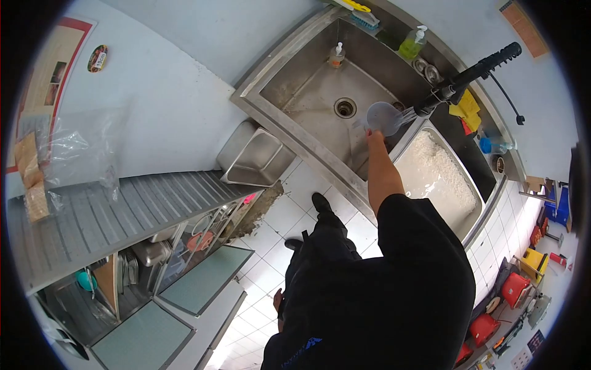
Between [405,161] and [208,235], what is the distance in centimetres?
124.0

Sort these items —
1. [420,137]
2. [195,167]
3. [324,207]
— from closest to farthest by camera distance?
[420,137]
[195,167]
[324,207]

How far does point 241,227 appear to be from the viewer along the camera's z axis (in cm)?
159.7

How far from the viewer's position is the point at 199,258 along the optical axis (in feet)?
3.952

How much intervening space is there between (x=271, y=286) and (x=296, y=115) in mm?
1488

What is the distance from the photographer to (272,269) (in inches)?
62.19

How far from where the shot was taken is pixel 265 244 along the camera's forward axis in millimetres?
1594

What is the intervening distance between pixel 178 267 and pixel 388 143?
50.29 inches

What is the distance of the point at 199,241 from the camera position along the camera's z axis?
3.018ft

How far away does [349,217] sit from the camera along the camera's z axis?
1.451 metres

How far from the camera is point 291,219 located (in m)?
1.558

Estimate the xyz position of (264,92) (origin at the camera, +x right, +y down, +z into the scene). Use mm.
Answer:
(-118, -370, 649)

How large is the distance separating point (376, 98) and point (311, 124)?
0.380 metres

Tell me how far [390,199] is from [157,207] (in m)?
0.660

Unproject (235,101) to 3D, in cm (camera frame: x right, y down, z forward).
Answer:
(-22.4, -33.0, 63.0)

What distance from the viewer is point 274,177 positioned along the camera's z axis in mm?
1357

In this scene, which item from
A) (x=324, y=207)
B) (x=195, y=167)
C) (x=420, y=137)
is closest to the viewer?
(x=420, y=137)

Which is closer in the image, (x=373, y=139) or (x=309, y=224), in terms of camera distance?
(x=373, y=139)

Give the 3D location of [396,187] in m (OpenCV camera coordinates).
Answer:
(0.240, -0.003, 0.402)

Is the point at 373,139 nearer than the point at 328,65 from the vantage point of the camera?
Yes

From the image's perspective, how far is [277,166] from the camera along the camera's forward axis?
53.42 inches

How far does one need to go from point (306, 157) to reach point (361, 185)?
21.2cm

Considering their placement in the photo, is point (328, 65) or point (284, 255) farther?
point (284, 255)
